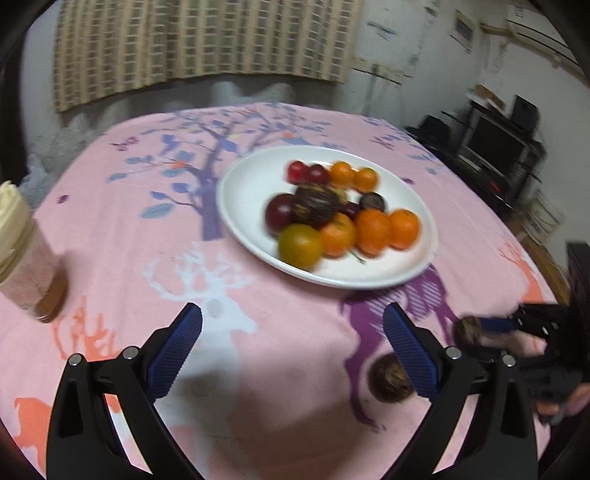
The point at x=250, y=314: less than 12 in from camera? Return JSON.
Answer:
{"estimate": true}
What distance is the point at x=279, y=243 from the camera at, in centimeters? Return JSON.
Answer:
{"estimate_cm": 18.0}
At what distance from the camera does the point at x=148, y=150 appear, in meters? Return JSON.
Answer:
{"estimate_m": 0.335}
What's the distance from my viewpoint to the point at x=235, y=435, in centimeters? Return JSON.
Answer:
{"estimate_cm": 10.4}
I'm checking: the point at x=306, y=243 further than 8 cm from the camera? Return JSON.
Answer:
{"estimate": true}
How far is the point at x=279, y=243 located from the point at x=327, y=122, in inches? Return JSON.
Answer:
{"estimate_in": 20.3}
